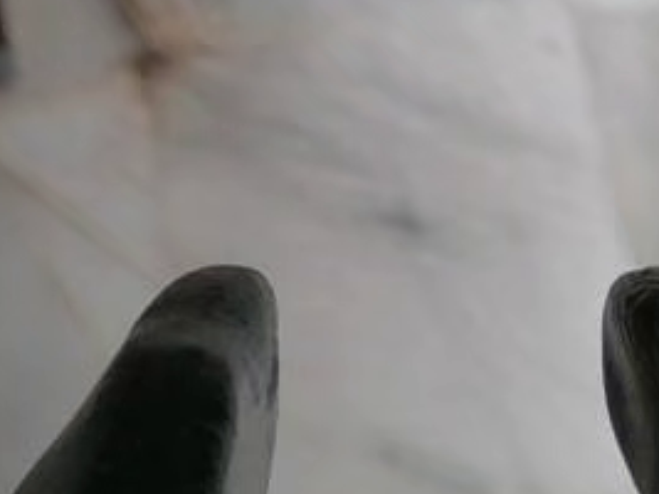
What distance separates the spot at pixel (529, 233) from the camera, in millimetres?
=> 707 millimetres.
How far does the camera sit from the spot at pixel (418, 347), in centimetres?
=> 69 centimetres.
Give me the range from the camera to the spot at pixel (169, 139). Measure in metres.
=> 0.70 metres.
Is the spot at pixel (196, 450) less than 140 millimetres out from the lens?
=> Yes.
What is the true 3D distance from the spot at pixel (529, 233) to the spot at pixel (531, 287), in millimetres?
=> 38 millimetres.
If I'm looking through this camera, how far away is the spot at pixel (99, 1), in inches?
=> 29 inches.
